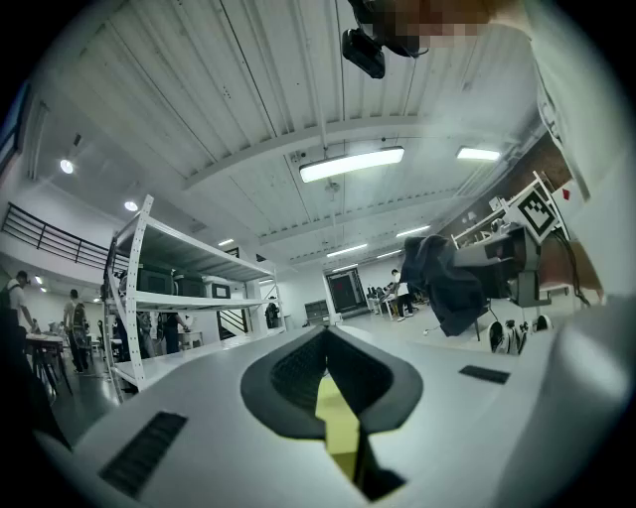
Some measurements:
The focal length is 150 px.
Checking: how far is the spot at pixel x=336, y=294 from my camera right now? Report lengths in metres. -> 5.981 metres
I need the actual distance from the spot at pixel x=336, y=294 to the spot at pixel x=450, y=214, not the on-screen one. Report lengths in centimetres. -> 516.8 centimetres
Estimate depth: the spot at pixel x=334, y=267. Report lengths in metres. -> 5.491 metres
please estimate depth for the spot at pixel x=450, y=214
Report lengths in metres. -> 4.086 metres
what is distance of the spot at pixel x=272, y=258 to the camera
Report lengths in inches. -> 153.9 inches
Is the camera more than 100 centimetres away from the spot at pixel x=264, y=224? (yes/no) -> yes
